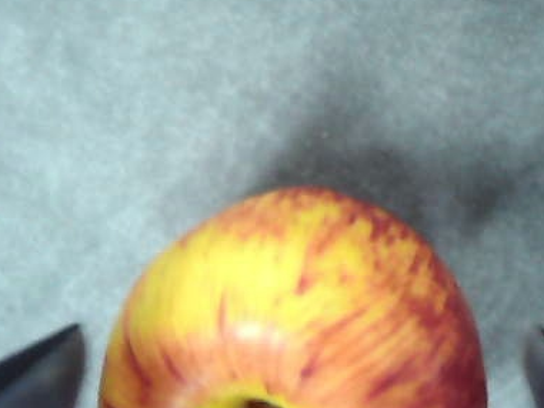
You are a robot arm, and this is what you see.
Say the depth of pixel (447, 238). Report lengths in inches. 6.3 in.
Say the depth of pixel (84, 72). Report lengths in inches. 6.7 in.
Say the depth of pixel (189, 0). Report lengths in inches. 6.4 in.
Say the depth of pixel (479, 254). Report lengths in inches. 6.2 in.
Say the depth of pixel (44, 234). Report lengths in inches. 7.1 in.
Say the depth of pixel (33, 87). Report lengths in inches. 6.8 in.
